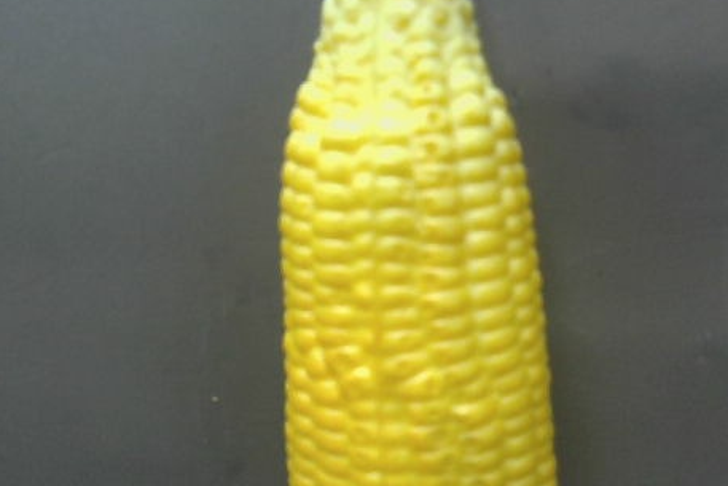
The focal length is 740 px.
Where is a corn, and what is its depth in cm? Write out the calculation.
Position in the image: (424, 472)
Edge pixels: (286, 293), (538, 276)
Apparent size = sqrt((538 - 286)**2 + (293 - 276)**2) = 253 px
Physical size ~ 4.0 cm
Depth = focal length * physical size / apparent size = 740 * 4.0 / 253 = 11.7 cm
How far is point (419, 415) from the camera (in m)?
0.113
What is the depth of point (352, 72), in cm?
11.0
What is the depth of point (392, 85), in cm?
10.9
